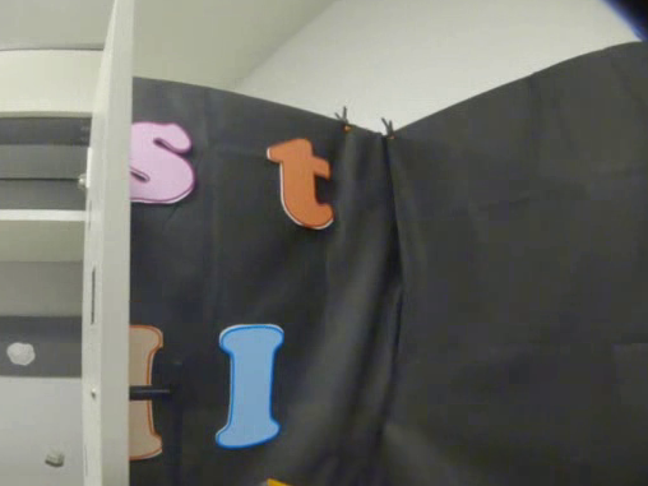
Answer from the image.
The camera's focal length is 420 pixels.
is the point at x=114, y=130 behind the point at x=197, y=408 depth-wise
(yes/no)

No.

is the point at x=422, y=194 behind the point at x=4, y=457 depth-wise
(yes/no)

Yes.

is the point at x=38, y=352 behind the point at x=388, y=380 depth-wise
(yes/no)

No.

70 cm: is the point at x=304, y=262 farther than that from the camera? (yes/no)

Yes.

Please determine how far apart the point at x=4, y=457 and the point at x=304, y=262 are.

82 cm.

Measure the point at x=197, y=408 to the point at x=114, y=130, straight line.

74 cm.

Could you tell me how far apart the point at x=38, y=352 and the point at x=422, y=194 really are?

101 cm.

